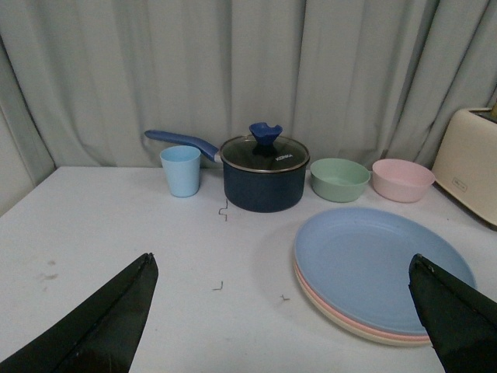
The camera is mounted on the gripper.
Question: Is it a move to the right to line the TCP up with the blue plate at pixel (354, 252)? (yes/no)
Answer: Yes

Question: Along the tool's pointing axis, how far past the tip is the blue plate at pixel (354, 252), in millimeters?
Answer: 279 mm in the pointing direction.

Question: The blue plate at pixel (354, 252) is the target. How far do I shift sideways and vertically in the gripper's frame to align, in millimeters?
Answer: The gripper should go 151 mm right and 244 mm down.

